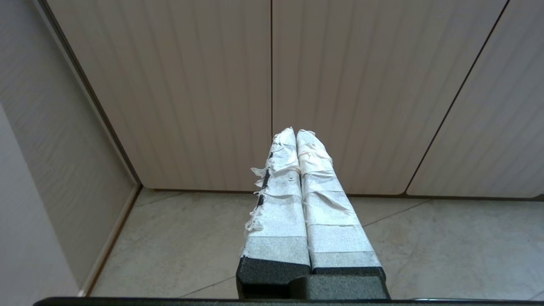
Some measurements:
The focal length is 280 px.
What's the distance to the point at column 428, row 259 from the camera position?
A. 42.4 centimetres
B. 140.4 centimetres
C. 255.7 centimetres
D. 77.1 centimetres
D
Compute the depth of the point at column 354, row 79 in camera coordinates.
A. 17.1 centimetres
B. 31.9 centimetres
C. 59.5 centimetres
C
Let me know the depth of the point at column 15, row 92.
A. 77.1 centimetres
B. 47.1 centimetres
B
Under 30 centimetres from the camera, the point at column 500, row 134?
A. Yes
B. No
B
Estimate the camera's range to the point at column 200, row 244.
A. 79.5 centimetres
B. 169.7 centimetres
A
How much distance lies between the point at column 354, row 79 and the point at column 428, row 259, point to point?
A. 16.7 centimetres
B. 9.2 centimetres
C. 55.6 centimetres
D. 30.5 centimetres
C
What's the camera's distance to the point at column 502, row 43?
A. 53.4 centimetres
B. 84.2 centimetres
A
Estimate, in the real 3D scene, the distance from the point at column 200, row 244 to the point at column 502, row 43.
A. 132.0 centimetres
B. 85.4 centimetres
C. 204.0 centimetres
B
